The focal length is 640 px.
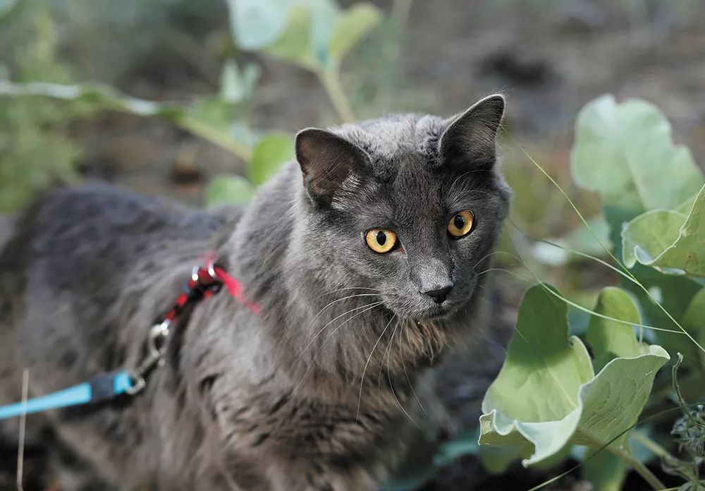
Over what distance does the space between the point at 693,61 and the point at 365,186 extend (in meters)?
4.52

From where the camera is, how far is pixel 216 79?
489cm

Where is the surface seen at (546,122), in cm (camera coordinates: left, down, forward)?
(-137, -87, 451)

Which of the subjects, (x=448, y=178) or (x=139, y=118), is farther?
(x=139, y=118)

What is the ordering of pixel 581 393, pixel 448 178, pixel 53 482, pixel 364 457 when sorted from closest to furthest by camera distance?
pixel 581 393
pixel 448 178
pixel 364 457
pixel 53 482

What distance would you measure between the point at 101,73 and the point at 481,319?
386cm

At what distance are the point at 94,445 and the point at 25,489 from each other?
509mm

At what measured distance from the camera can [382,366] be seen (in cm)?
166

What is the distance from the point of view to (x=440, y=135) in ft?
4.77

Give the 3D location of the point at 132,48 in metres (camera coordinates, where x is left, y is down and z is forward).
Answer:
(1.67, -1.49, 4.84)

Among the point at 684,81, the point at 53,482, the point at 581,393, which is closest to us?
the point at 581,393

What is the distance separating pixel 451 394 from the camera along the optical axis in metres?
2.61

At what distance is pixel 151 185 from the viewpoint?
13.1 ft

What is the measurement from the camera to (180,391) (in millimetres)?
1910

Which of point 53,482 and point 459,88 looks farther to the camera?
point 459,88

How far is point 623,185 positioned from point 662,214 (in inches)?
15.8

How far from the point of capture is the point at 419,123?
1562 millimetres

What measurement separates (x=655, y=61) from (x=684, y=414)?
3945mm

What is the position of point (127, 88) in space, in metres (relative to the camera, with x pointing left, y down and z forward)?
(1.72, -1.20, 4.88)

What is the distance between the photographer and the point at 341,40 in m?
2.89

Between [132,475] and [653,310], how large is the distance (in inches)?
70.0

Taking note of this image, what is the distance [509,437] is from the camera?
4.50ft

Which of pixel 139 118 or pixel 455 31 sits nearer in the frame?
pixel 139 118
